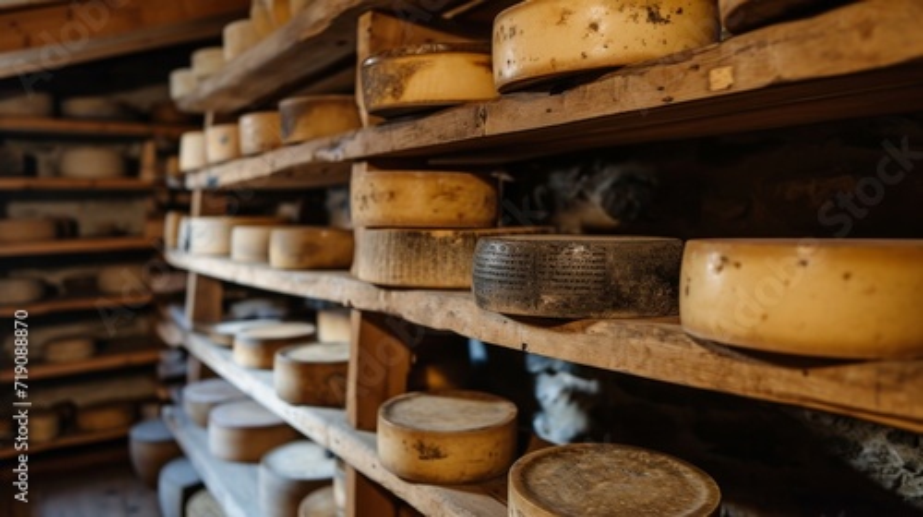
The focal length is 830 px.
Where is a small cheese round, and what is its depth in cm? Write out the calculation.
Position in the image: (578, 276)
Edge pixels: (473, 276), (678, 276)
Size in pixels = 678 − 473 = 205 px
True size ≈ 28.0 cm
Depth = focal length × true size / size in pixels = 830 × 28.0 / 205 = 113.4 cm
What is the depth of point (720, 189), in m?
1.52
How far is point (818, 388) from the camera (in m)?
0.91
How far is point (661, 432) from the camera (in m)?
1.64
